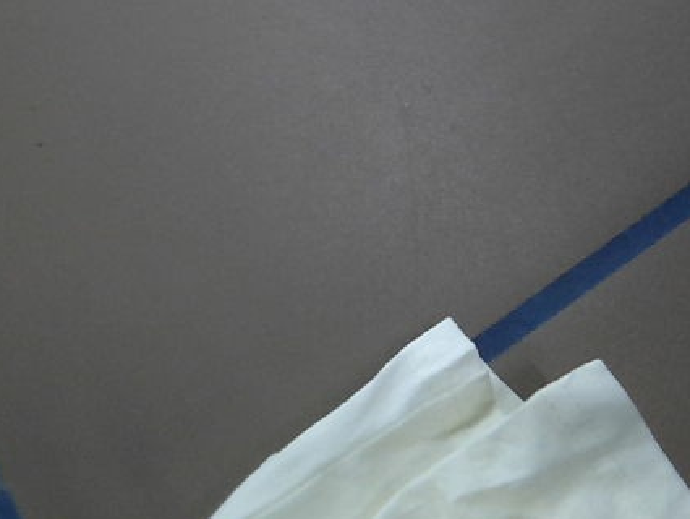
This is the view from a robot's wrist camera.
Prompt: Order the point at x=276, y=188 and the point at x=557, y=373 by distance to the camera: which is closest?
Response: the point at x=557, y=373

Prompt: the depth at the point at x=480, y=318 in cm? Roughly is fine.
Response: approximately 26 centimeters

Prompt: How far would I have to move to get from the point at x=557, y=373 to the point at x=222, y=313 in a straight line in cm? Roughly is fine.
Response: approximately 12 centimeters

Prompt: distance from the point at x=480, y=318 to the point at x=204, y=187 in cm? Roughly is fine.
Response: approximately 12 centimeters

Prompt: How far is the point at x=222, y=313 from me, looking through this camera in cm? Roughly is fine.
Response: approximately 28 centimeters

